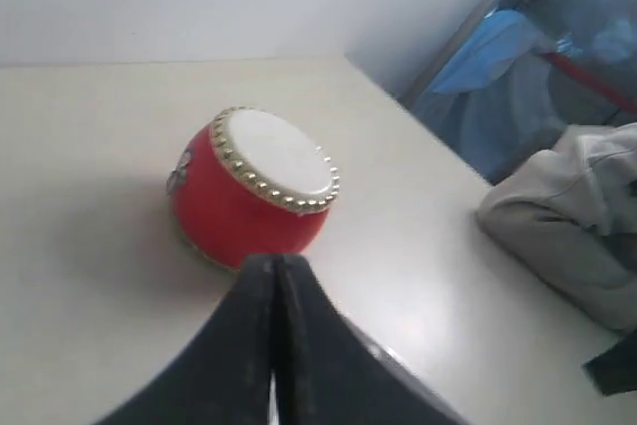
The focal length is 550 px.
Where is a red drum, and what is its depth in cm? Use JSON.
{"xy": [255, 195], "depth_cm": 42.4}
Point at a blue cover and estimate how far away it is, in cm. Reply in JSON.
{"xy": [513, 50], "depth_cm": 199.0}
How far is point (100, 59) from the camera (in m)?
0.62
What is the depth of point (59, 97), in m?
0.55
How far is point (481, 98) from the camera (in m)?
2.17
